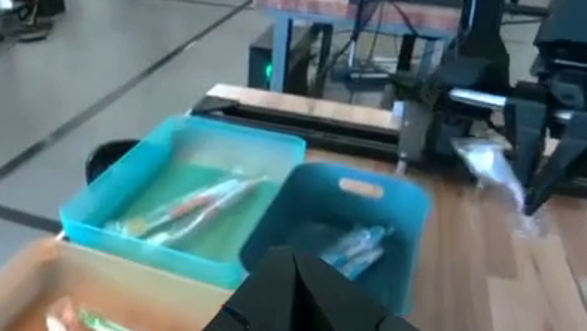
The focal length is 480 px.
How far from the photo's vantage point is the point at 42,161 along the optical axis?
2217mm

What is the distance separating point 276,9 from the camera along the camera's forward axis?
5.615ft

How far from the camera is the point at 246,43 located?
3.956m

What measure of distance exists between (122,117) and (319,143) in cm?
225.8

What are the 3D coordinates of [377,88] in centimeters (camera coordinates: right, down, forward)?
(43.3, -40.0, 262.3)

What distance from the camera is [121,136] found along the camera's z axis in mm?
2517

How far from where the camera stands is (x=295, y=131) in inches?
29.14

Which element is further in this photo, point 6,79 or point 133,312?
point 6,79

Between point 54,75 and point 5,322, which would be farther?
point 54,75

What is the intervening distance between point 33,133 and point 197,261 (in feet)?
8.089

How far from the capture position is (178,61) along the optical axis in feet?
11.680

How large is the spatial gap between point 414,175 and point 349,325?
25.19 inches

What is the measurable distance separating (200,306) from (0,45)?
13.447ft

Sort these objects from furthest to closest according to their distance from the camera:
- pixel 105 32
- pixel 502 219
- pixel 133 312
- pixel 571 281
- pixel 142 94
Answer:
pixel 105 32 → pixel 142 94 → pixel 502 219 → pixel 571 281 → pixel 133 312

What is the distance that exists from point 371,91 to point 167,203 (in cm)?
219.7

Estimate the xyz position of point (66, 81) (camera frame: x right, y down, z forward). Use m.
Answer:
(-1.523, -0.565, 3.124)

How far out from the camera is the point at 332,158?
2.311 ft

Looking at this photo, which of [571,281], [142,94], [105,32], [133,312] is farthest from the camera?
[105,32]

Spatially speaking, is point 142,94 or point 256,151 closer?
point 256,151

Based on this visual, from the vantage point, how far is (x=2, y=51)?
3.551 metres

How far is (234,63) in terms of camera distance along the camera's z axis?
141.13 inches

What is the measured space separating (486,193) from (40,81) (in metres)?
3.168

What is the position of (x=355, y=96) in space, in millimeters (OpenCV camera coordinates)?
(319, -364, 2633)
